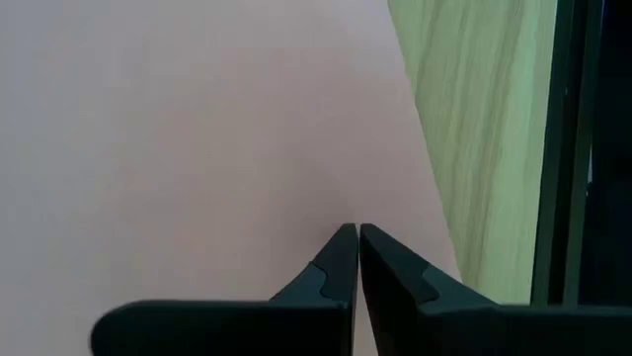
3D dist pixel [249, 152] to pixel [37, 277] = 0.083 metres.
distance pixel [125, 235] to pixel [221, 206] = 0.036 metres.
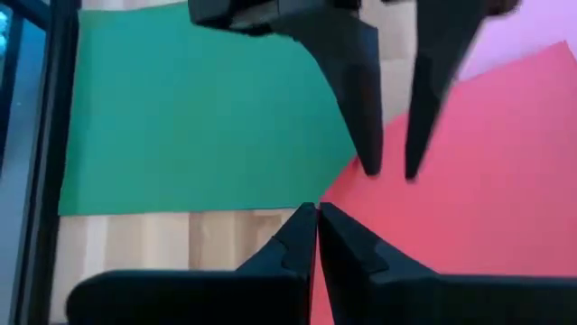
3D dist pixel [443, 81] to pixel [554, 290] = 0.089 metres.
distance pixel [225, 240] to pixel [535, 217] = 0.257 metres.
